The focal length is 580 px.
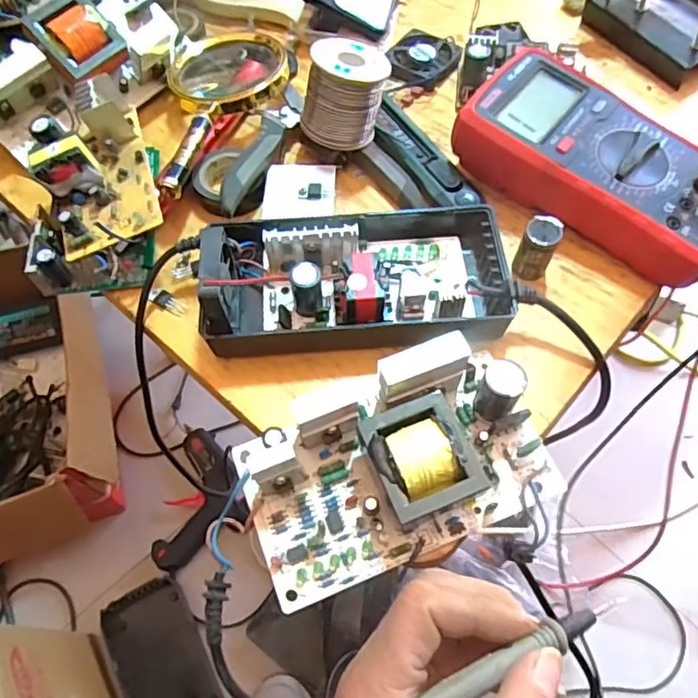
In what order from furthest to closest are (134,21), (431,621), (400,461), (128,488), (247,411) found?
1. (128,488)
2. (134,21)
3. (247,411)
4. (400,461)
5. (431,621)

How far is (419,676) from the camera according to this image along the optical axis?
225 millimetres

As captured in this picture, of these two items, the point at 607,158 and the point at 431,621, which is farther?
the point at 607,158

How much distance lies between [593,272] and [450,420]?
0.532ft

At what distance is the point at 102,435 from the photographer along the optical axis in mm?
778

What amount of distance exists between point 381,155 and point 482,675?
0.325 metres

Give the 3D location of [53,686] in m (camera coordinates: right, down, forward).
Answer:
(-0.298, 0.342, 0.585)

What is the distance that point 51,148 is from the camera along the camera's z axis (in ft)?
1.156

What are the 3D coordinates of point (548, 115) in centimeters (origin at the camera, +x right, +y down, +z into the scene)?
(13.0, -15.2, 37.7)

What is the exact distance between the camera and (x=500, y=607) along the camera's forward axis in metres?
0.236

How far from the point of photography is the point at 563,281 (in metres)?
0.373

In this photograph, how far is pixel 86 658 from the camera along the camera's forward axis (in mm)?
696

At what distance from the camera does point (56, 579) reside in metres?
0.812

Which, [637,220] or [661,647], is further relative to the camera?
[661,647]

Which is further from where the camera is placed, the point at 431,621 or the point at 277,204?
the point at 277,204

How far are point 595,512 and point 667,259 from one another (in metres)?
0.589

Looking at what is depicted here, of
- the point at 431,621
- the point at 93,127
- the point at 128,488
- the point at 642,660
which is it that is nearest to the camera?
the point at 431,621

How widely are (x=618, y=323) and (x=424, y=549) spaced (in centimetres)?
18.7

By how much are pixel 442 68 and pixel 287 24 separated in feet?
0.472

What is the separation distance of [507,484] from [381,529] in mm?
70

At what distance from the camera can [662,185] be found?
13.99 inches

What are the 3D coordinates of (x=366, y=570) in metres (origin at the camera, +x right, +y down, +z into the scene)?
(0.009, 0.111, 0.289)

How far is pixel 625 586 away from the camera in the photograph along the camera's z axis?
2.540 feet
